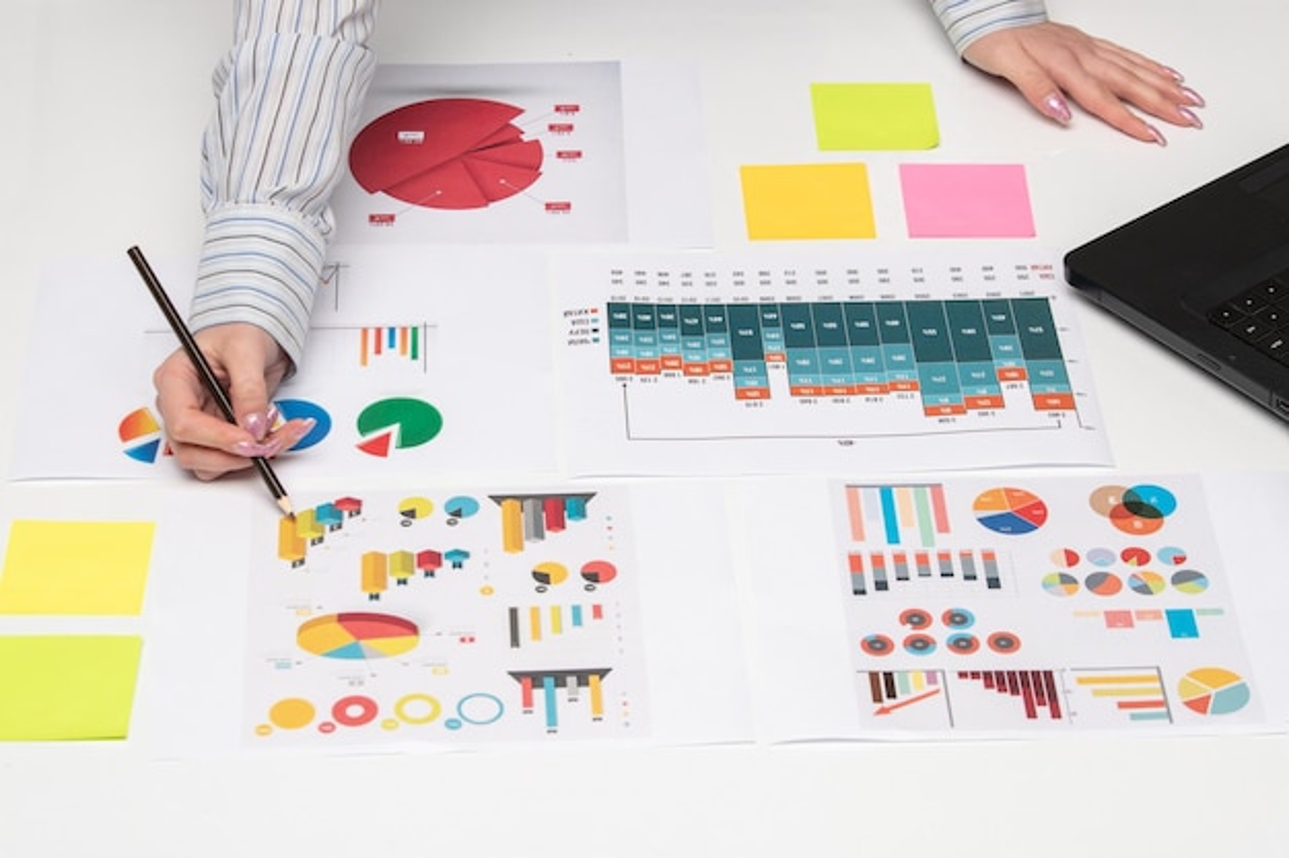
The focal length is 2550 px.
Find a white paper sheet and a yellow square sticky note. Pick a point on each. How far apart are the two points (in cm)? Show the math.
White paper sheet: pixel (997, 610), depth ≈ 130.4 cm
Yellow square sticky note: pixel (808, 202), depth ≈ 151.0 cm
Difference in the image plane ≈ 24.1 cm
Depth difference = 151.0 - 130.4 = 20.6 cm
Total distance = √(difference in the image plane² + depth difference²) = √(24.1² + 20.6²) = 31.7 cm
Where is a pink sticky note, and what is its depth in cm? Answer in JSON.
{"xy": [966, 202], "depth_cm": 151.5}
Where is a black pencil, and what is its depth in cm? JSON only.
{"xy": [204, 371], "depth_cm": 134.9}
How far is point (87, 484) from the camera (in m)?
1.34
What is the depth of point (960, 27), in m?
1.60
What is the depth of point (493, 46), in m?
1.60
